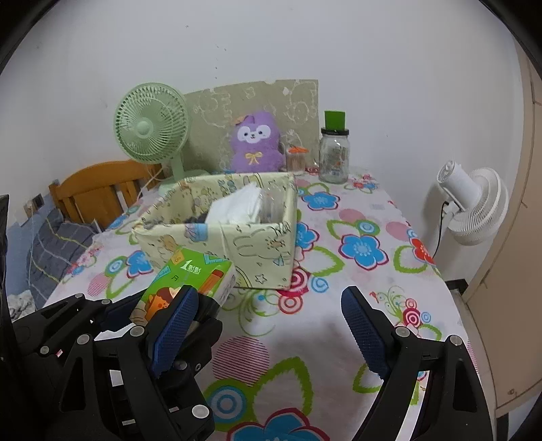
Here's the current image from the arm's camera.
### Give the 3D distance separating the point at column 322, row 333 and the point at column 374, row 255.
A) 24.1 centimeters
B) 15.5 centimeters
B

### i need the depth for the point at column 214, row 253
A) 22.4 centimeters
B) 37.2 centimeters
A

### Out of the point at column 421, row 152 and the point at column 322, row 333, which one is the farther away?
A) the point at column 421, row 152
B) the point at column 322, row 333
A

